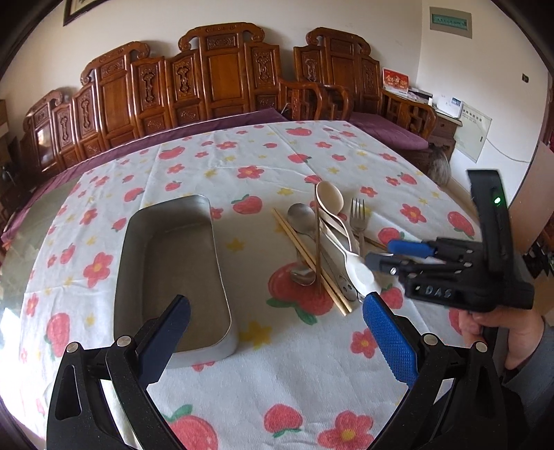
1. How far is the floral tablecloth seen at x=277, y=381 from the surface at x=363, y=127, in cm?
108.4cm
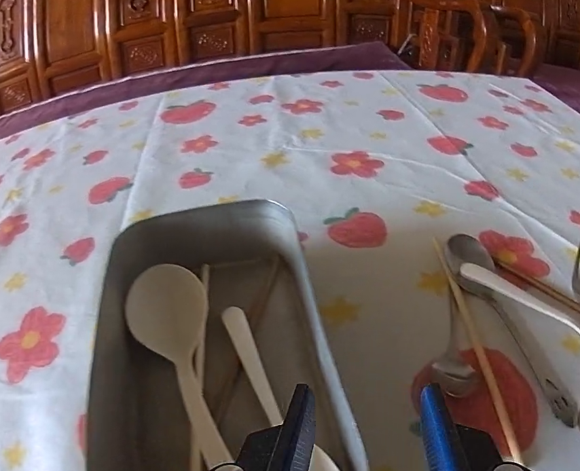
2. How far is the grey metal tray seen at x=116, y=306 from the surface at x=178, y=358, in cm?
5.1cm
